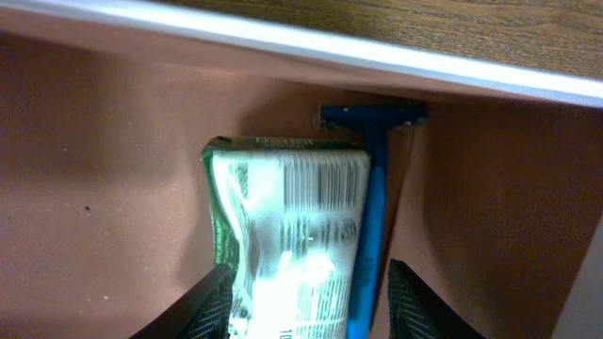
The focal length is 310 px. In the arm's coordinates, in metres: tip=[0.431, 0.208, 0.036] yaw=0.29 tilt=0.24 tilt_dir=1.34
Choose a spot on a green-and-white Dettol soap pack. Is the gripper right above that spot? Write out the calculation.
Green-and-white Dettol soap pack: at (287, 183)
Going straight down, the gripper lands at: (294, 263)
Gap right in the picture ~ -0.002 m
Gap up in the picture ~ 0.029 m
Picture right, in the arm's axes = (cos(yaw), sin(yaw)) = (cos(0.29), sin(0.29)) = (0.958, 0.286)
Picture up, in the arm's axes = (-sin(yaw), cos(yaw)) = (-0.286, 0.958)
Move = gap right * picture right + gap up * picture up = -0.002 * (0.958, 0.286) + 0.029 * (-0.286, 0.958) = (-0.010, 0.027) m
Target = tip + move = (0.431, 0.208) + (-0.010, 0.027) = (0.421, 0.235) m
Length of the move = sqrt((-0.010)**2 + 0.027**2) = 0.029 m
Lined up (within 0.02 m)? 0.029 >= 0.02, so no
